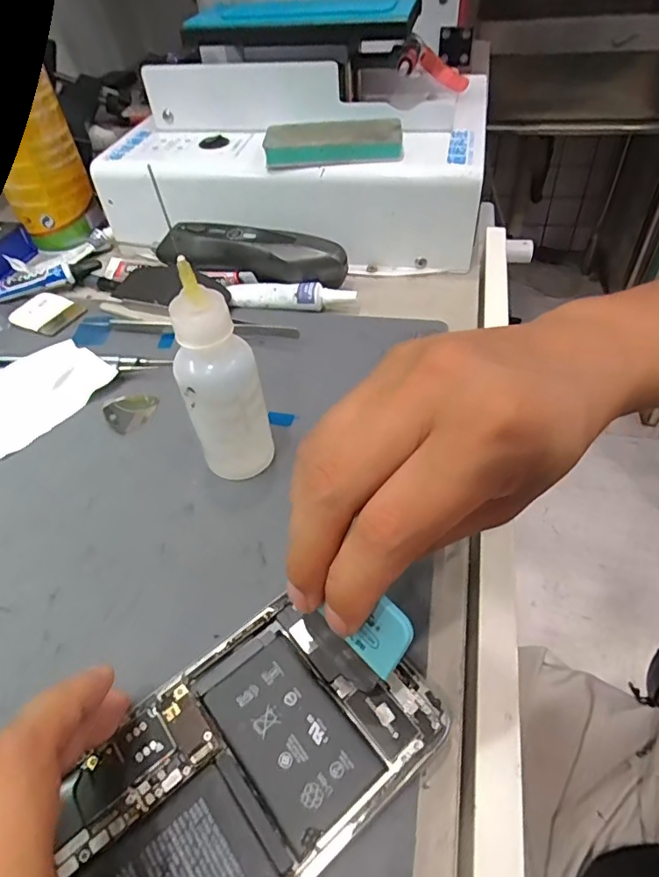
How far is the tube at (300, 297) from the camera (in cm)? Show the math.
Edge pixels: (230, 296), (357, 296)
Physical size ≈ 8.5 cm
Apparent size = 357 − 230 = 127 px
Focal length ≈ 520 px
Depth = focal length × physical size ÷ apparent size = 520 × 8.5 ÷ 127 = 34.8 cm
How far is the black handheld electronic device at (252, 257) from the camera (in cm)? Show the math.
Edge pixels: (158, 244), (347, 266)
Physical size ≈ 13.7 cm
Apparent size = √((347 − 158)² + (266 − 244)²) = 190 px
Depth = focal length × physical size ÷ apparent size = 520 × 13.7 ÷ 190 = 37.5 cm
